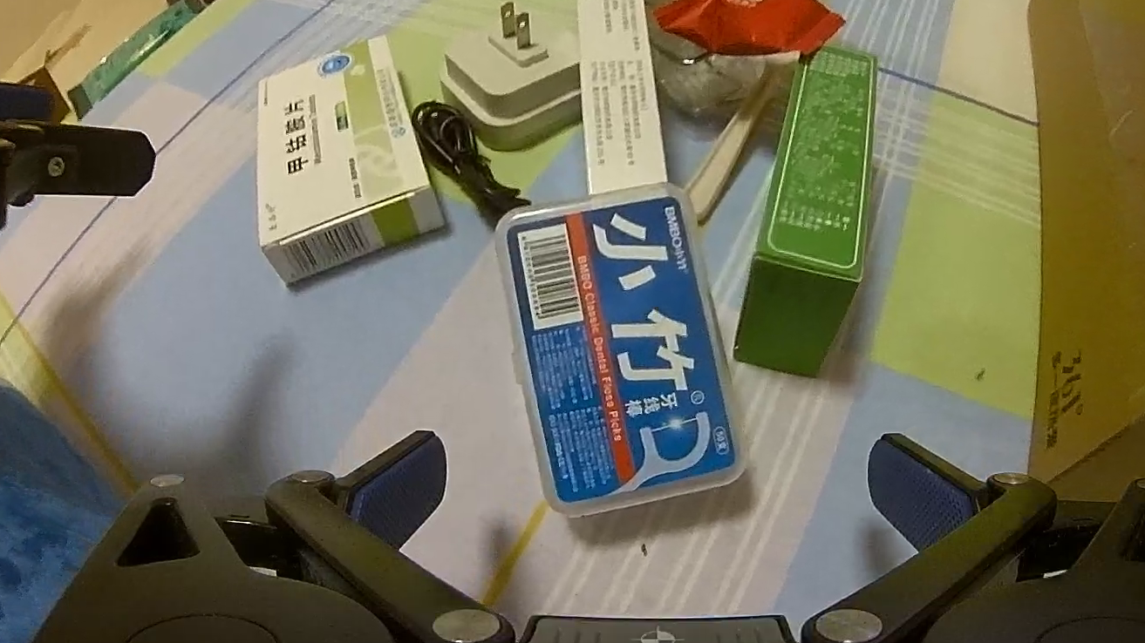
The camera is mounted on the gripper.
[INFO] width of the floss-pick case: 5.4 centimeters
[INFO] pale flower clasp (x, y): not in frame
